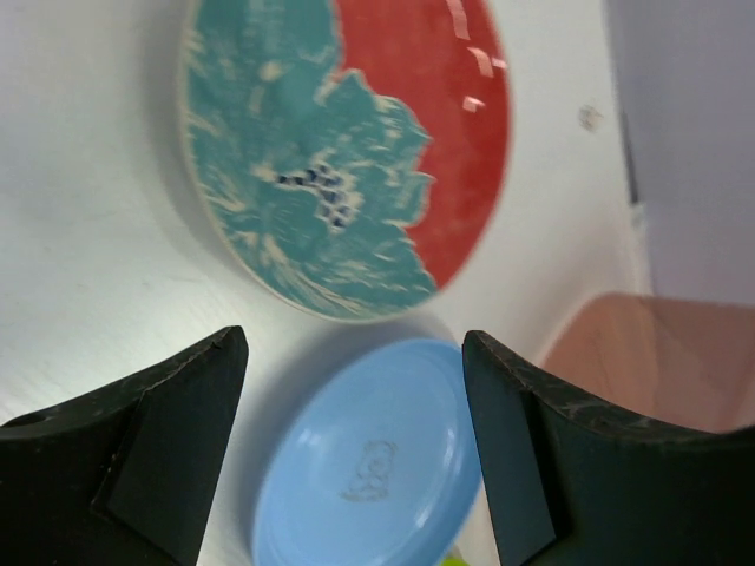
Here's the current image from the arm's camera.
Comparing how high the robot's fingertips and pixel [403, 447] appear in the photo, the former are higher.
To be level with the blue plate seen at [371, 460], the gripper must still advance 3 cm.
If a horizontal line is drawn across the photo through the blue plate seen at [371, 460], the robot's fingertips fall above it.
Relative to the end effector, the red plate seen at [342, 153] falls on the left.
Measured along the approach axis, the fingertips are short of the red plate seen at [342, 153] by 14 cm.
